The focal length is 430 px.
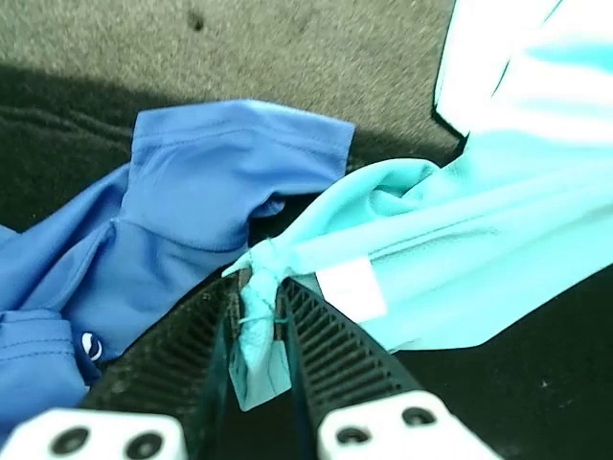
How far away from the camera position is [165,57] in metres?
0.215

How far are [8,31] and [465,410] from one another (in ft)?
1.024

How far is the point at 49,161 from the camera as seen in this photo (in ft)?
0.717

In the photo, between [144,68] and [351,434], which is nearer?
[351,434]

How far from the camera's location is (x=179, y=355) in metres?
0.096

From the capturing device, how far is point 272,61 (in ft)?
0.708

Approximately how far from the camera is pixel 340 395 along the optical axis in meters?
0.087

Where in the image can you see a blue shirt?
[192, 212]

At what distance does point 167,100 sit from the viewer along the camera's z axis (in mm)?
217

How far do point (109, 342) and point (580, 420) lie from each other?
247mm

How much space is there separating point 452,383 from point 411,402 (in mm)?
178

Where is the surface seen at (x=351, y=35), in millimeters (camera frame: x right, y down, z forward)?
(23, -94, 214)

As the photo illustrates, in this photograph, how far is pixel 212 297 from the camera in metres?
0.122

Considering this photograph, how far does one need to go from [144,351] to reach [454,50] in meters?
0.195

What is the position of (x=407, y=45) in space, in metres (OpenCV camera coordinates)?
(0.050, -0.088, 0.213)

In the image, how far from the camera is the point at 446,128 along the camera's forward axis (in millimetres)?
216
